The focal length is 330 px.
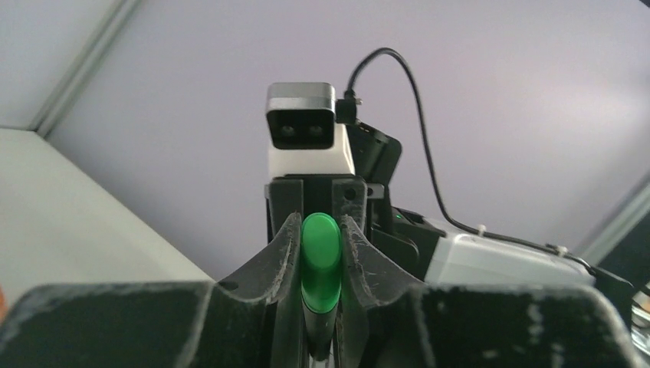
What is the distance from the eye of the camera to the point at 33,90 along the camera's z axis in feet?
1.932

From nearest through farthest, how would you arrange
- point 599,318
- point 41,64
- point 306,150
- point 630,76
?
point 599,318, point 306,150, point 41,64, point 630,76

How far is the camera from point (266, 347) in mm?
56

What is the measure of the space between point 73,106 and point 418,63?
72.2 cm

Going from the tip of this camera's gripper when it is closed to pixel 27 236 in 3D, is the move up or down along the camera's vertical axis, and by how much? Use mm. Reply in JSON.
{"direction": "down", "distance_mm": 49}

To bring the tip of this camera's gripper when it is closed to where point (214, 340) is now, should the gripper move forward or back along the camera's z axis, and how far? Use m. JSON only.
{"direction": "back", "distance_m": 0.115}

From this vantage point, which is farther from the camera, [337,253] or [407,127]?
[407,127]

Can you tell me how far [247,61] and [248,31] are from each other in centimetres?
6.2

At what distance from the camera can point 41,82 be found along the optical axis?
1.938ft

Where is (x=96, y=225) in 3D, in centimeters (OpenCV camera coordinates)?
(-37.3, 6.5, 52.9)

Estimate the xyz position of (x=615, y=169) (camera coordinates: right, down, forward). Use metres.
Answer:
(0.567, -0.031, 0.639)

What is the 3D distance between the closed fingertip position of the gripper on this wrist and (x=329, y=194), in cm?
7.1

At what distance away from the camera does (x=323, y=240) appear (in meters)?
0.114

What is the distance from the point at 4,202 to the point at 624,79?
3.457ft

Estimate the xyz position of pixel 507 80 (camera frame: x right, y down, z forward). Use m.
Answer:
(0.358, -0.207, 0.648)

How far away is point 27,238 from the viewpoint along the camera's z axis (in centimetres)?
42.3

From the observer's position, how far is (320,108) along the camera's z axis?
0.202 m

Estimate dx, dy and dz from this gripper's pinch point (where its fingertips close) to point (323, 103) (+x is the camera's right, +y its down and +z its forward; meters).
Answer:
(-0.001, -0.068, 0.054)

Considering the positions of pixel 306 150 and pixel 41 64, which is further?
pixel 41 64

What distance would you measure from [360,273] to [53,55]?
0.741 metres

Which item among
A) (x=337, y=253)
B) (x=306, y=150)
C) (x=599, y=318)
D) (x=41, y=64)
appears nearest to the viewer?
(x=599, y=318)

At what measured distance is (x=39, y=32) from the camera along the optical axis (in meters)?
0.536

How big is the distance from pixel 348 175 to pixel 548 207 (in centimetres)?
60.7

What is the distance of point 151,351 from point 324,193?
190 mm

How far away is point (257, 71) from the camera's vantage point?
2.268 feet

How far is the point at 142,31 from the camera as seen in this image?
696mm

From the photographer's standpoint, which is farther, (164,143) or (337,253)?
(164,143)
